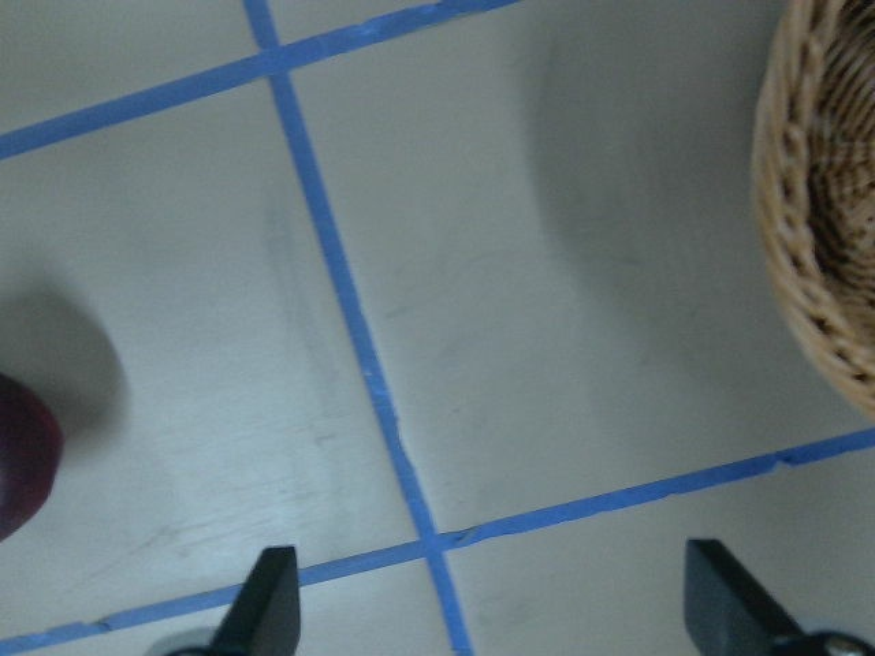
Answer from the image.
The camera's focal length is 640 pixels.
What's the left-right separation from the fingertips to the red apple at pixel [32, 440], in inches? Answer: Left by 7.7 inches.
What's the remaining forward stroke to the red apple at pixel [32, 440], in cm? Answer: 12.2 centimetres.
